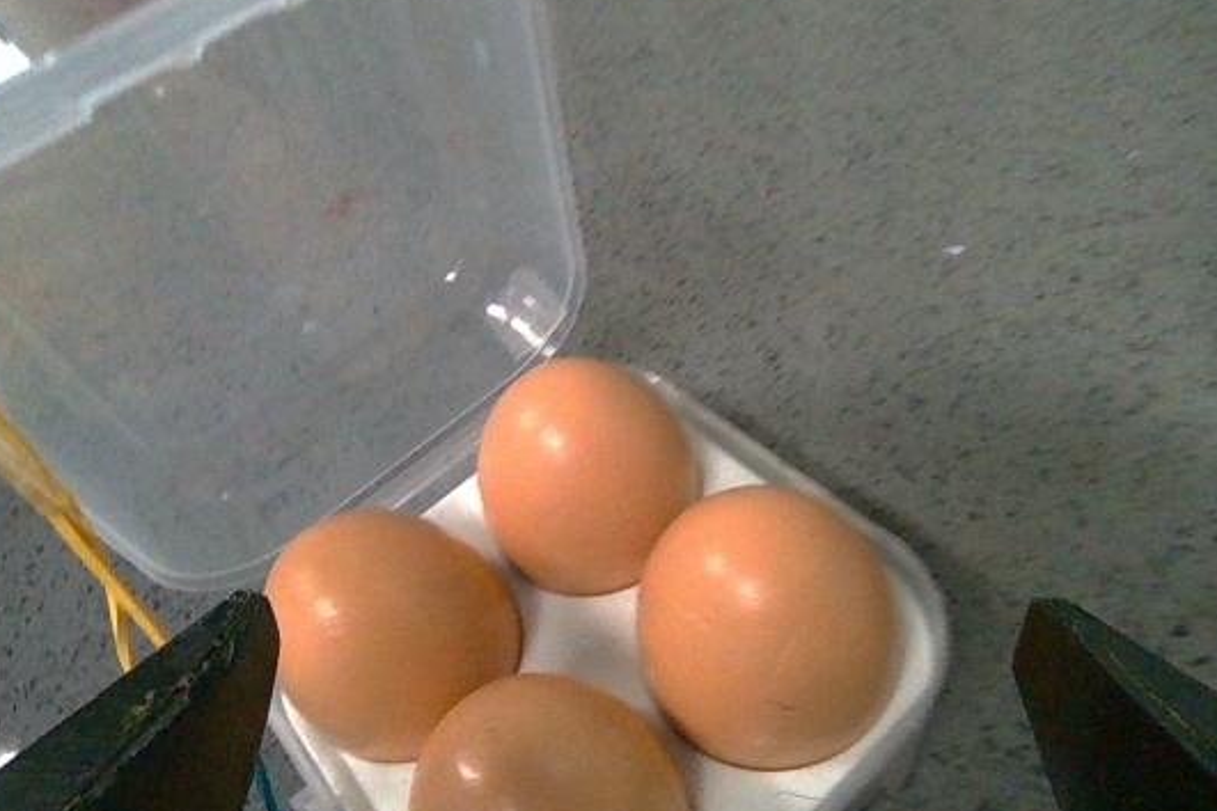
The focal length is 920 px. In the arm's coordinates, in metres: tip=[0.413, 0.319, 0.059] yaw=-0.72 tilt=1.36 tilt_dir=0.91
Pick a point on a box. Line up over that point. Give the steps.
Box: at (182, 250)
Going straight down, the gripper lands at: (697, 797)
Offset right in the picture ≈ -0.059 m
Offset up in the picture ≈ 0.056 m
Picture right, in the arm's axes = (cos(yaw), sin(yaw)) = (cos(-0.72), sin(-0.72)) = (0.752, -0.659)
Picture up, in the arm's axes = (-sin(yaw), cos(yaw)) = (0.659, 0.752)
Move = offset right × picture right + offset up × picture up = -0.059 × (0.752, -0.659) + 0.056 × (0.659, 0.752) = (-0.007, 0.081) m
Goal = tip + move = (0.413, 0.319) + (-0.007, 0.081) = (0.406, 0.400) m
Length of the move = √((-0.007)² + 0.081²) = 0.081 m
Lined up already (within 0.02 m)? 0.081 ≥ 0.02, so no
